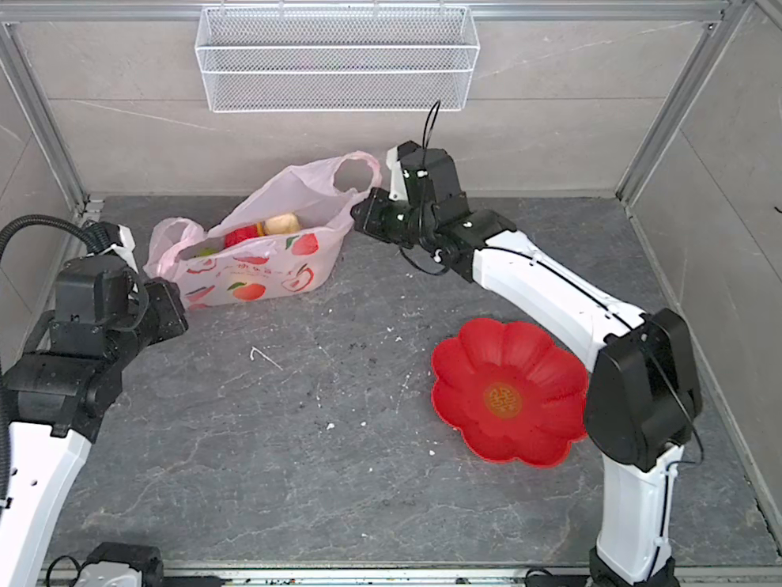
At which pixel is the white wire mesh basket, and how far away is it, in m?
(369, 66), 0.958 m
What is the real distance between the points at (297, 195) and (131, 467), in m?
0.50
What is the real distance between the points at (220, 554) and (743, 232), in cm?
95.9
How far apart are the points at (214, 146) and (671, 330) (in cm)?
89.2
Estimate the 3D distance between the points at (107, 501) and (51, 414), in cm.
45.8
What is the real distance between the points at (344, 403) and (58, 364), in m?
0.54
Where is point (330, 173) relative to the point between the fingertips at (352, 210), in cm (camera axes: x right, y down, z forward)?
-3.4, -6.3, 3.7
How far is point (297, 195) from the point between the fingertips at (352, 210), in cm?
11.7
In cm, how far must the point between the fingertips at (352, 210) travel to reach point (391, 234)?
12.3
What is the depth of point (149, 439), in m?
0.90
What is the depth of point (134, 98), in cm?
108.7
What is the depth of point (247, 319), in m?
1.04
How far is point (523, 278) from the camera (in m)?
0.60
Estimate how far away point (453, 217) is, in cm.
71.0
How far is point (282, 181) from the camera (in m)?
0.96
